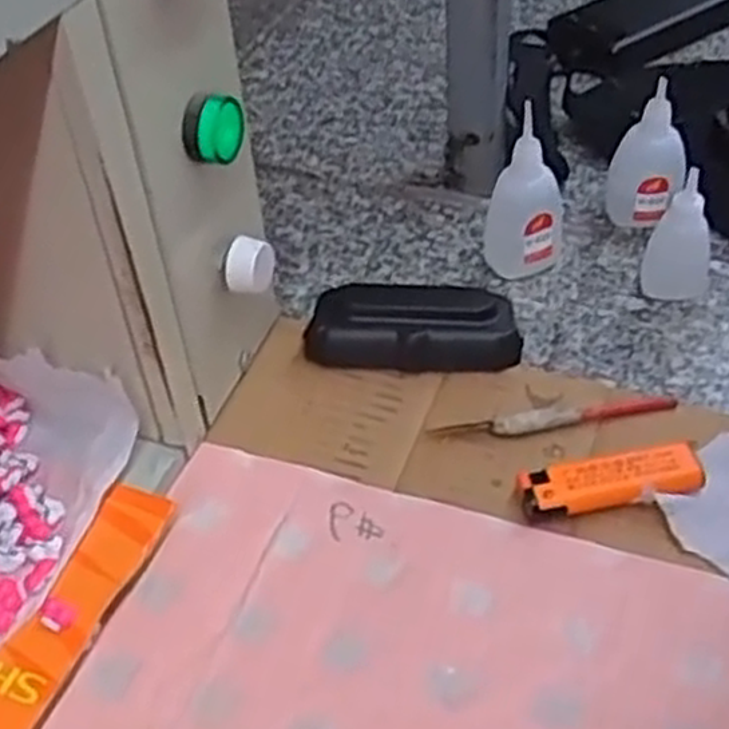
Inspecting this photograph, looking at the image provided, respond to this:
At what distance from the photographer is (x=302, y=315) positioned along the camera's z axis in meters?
0.55

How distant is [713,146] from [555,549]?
11.68 inches

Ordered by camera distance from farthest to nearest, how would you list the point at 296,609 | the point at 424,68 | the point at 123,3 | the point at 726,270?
the point at 424,68 → the point at 726,270 → the point at 296,609 → the point at 123,3

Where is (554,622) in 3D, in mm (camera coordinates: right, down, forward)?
(75, 102, 401)

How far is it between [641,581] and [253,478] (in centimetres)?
17.5

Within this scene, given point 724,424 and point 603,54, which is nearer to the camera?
point 724,424

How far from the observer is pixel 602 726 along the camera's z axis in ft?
1.22

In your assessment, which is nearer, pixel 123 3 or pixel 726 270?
pixel 123 3

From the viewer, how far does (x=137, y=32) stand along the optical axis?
36.4cm

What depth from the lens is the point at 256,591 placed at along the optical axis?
419mm

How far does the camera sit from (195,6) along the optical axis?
39.9 centimetres

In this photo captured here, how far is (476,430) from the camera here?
0.47 meters

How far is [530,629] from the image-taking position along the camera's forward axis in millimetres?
399

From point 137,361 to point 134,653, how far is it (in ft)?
0.38

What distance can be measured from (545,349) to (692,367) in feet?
0.24

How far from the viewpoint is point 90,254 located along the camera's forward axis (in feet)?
1.29

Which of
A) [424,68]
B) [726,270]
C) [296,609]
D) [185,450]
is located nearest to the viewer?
[296,609]

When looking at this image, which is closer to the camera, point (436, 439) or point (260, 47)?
point (436, 439)

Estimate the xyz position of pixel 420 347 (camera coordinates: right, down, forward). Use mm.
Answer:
(28, -9, 501)

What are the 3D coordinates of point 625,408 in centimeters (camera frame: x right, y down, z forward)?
(12.4, 2.1, 47.6)

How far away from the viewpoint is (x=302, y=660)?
15.61 inches

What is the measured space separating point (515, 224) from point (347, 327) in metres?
0.12

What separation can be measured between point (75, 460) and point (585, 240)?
313 mm
